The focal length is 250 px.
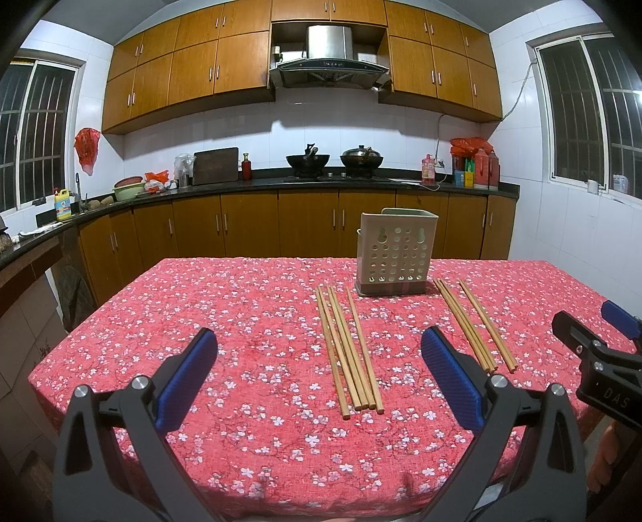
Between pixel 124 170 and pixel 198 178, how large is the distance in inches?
38.06

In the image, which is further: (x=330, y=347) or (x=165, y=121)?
(x=165, y=121)

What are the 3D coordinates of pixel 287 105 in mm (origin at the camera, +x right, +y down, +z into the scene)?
(-269, -1310, 1751)

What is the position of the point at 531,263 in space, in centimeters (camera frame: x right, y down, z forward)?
(66.3, 0.5, 56.3)

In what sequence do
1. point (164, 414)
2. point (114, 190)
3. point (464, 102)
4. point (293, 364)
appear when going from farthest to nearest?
point (114, 190) → point (464, 102) → point (293, 364) → point (164, 414)

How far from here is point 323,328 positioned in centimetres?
33.1

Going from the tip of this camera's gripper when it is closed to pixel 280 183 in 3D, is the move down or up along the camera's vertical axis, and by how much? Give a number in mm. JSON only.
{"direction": "up", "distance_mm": 514}

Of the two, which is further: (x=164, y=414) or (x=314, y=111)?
(x=314, y=111)

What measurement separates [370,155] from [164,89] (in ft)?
5.614

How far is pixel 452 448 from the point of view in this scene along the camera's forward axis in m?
0.147

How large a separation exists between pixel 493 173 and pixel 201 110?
8.526 ft

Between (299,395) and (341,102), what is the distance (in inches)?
84.36

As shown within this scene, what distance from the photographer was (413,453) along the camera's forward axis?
15.1 cm

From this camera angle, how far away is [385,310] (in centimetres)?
37.4

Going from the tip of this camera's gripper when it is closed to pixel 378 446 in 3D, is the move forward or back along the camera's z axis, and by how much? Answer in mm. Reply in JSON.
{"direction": "forward", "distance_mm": 33}

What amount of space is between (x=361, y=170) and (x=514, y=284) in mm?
1441

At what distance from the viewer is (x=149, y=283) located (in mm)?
441

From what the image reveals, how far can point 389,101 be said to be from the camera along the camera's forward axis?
1694mm

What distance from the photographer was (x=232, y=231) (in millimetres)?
1529

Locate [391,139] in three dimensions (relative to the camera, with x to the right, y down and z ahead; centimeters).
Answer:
(61.9, -106.1, 188.3)

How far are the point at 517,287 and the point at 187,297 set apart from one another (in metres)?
0.686

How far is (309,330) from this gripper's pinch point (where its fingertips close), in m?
0.207

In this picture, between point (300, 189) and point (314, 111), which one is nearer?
point (300, 189)

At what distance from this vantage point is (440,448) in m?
0.150

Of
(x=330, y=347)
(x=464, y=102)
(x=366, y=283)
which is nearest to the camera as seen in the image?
(x=330, y=347)

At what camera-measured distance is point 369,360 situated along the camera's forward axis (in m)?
0.263

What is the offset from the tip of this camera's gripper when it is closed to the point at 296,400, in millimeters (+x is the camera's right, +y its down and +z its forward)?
(-23, 102, 86)
